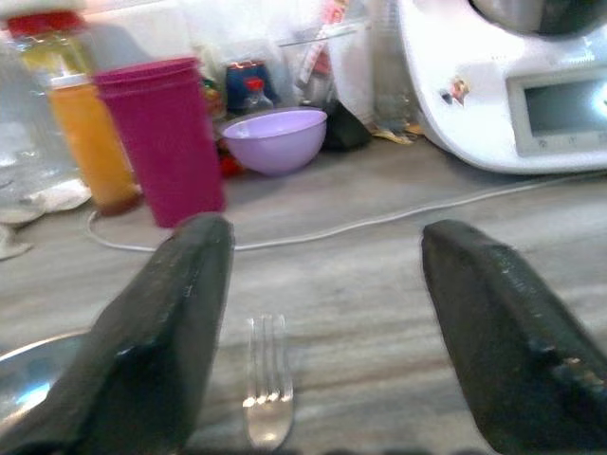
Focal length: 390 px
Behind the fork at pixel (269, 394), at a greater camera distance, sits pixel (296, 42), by 370mm.
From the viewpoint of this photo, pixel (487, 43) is 393mm away.
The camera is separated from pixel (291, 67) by 586mm.
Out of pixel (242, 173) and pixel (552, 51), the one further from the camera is pixel (242, 173).
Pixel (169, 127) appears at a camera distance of 364mm.
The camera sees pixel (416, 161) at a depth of 472mm.
